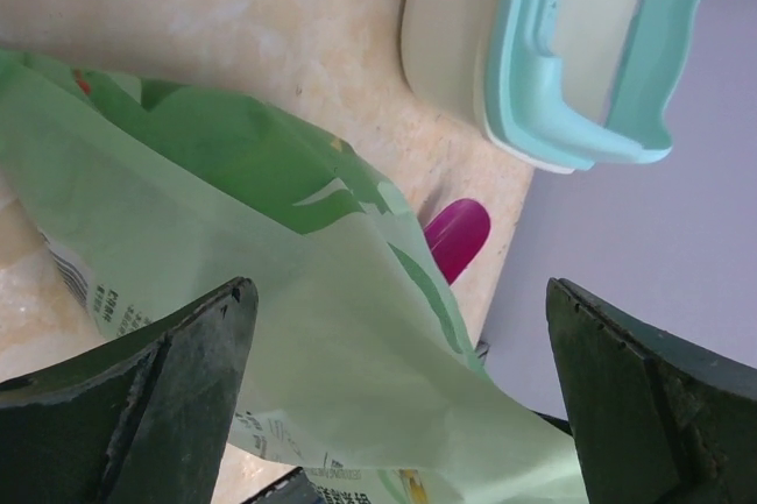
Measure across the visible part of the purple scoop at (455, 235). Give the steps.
True size ≈ 5.7 cm
Opposite edges: (435, 217), (475, 253)
Size in pixels = sqrt((475 - 435)^2 + (253 - 217)^2) = 54 px
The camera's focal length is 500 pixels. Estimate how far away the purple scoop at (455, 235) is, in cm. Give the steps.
Distance = focal length * true size / size in pixels = 500 * 5.7 / 54 = 52.8 cm
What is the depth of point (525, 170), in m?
0.821
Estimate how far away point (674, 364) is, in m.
0.082
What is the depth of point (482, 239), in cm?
53.8
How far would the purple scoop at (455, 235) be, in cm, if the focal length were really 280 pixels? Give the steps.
Distance = focal length * true size / size in pixels = 280 * 5.7 / 54 = 29.6 cm
